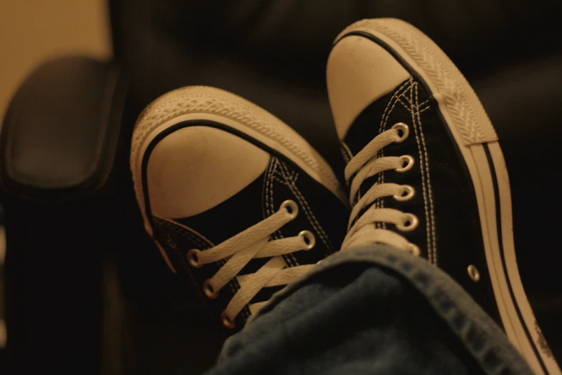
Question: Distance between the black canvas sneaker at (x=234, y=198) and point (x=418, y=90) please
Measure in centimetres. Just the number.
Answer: 13.9

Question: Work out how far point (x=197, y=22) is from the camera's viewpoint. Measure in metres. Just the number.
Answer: 0.511

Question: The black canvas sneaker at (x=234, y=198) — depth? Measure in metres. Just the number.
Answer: 0.511

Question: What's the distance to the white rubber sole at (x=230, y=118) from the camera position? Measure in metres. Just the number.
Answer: 0.499

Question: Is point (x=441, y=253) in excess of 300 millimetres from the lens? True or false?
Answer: True

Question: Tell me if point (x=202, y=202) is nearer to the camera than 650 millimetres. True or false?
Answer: True

